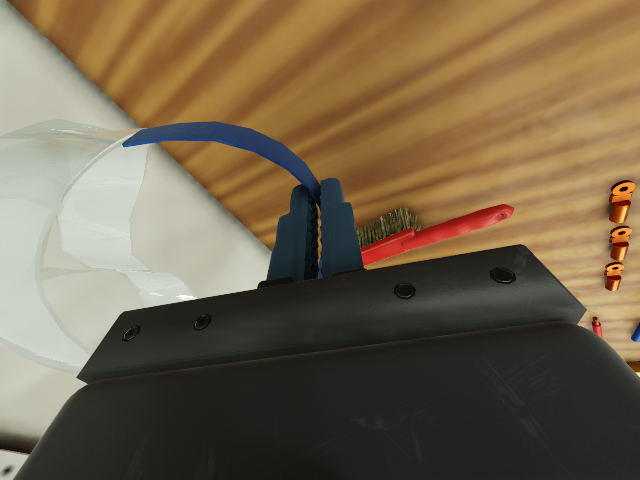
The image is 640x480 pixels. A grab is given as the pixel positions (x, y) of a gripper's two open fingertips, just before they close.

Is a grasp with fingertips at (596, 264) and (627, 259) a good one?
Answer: No

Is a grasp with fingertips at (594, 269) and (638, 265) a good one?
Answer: No

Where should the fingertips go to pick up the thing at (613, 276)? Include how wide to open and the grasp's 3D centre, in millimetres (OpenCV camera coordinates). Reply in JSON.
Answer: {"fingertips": [[599, 277], [628, 273]], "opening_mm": 34, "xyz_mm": [487, 59, 433]}

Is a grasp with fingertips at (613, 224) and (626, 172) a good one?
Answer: Yes

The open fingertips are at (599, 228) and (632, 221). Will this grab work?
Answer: No

